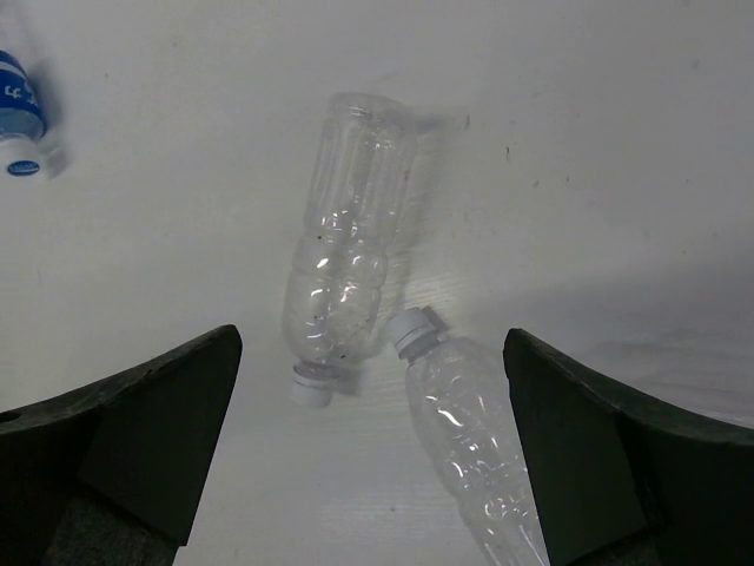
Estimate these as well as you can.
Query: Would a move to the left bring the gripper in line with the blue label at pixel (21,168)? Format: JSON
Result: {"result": true}
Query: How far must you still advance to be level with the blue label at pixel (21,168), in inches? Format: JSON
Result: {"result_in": 10.1}
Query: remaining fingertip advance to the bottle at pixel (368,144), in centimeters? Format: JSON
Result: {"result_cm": 19.3}
